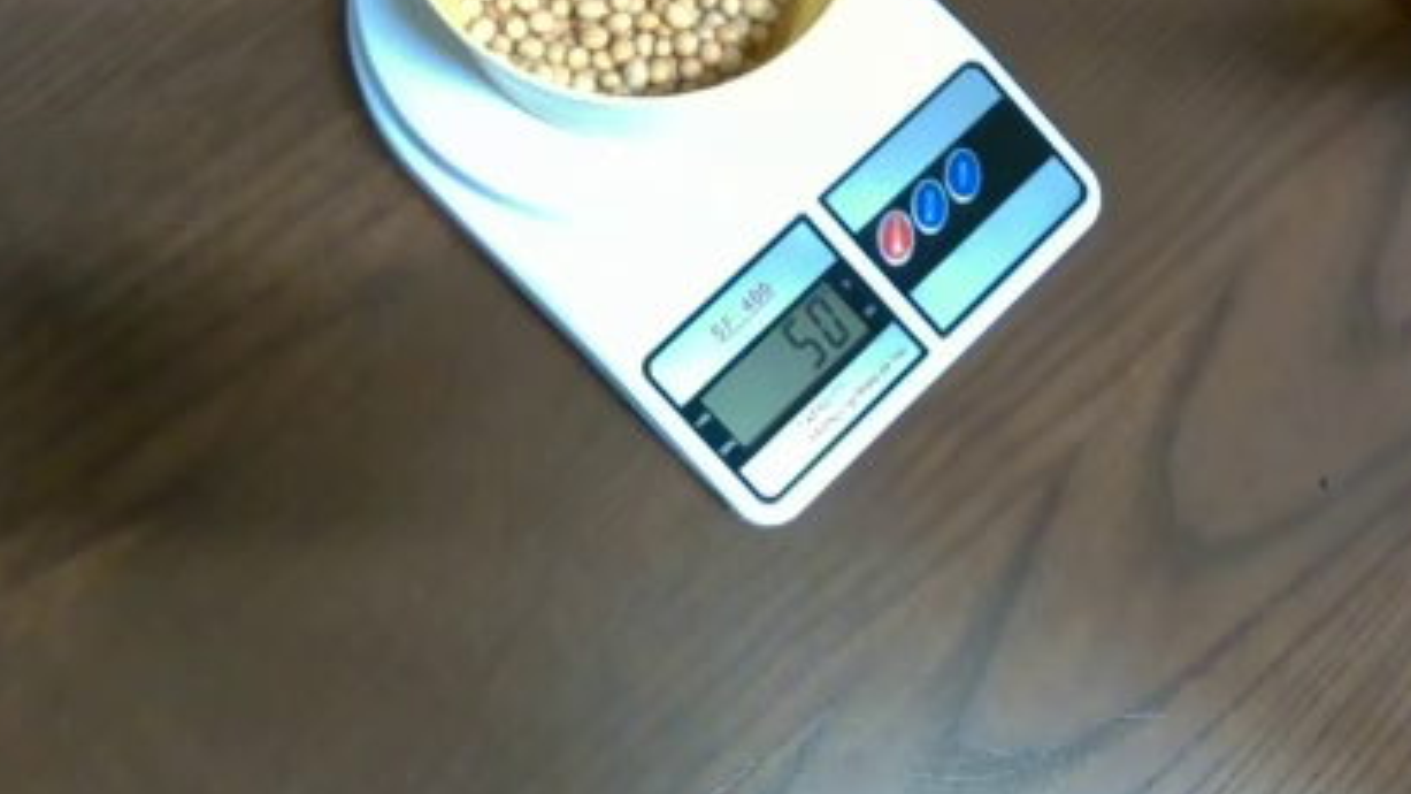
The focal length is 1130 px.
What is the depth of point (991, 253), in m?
0.337
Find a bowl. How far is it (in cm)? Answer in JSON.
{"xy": [577, 112], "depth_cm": 28.1}
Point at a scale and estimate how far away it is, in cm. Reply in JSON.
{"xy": [777, 257], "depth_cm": 32.7}
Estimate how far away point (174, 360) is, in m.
0.336
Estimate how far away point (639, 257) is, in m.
0.322
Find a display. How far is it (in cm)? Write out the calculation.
Location: (815, 336)
Endpoints: (722, 420), (848, 307)
Span in pixels = √((848 − 722)² + (420 − 307)²) = 169 px
Real span ≈ 5.1 cm
Depth = focal length × real span ÷ span in pixels = 1130 × 5.1 ÷ 169 = 34.1 cm
